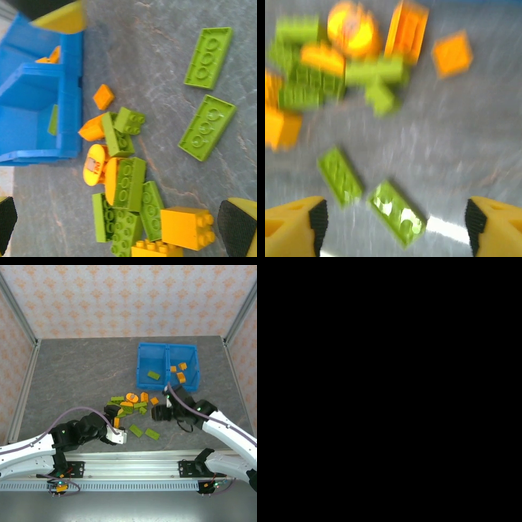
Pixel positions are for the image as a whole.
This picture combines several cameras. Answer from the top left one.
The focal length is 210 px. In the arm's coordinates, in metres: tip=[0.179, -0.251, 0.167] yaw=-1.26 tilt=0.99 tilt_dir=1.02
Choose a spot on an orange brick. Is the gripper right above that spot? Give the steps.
Orange brick: at (185, 227)
Going straight down, the gripper lands at: (236, 190)
Offset right in the picture: about -0.039 m
Offset up in the picture: about -0.034 m
Picture right, in the arm's axes = (cos(yaw), sin(yaw)) = (cos(-1.26), sin(-1.26)) = (0.306, -0.952)
Picture up, in the arm's axes = (-sin(yaw), cos(yaw)) = (0.952, 0.306)
Move = offset right * picture right + offset up * picture up = -0.039 * (0.306, -0.952) + (-0.034) * (0.952, 0.306) = (-0.044, 0.027) m
Goal = tip + move = (0.179, -0.251) + (-0.044, 0.027) = (0.135, -0.224) m
Length of the move = sqrt((-0.044)^2 + 0.027^2) = 0.052 m
Lined up (within 0.02 m)? 0.052 >= 0.02, so no
